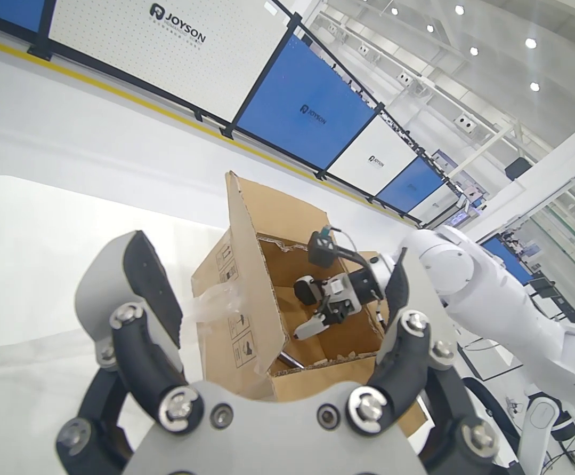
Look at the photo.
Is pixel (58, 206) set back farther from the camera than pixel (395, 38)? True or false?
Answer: false
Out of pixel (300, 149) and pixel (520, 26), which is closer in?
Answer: pixel (300, 149)
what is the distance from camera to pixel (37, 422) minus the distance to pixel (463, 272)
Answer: -4.5 inches
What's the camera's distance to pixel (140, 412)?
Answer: 12.3 inches
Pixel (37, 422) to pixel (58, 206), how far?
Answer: 12.9 inches
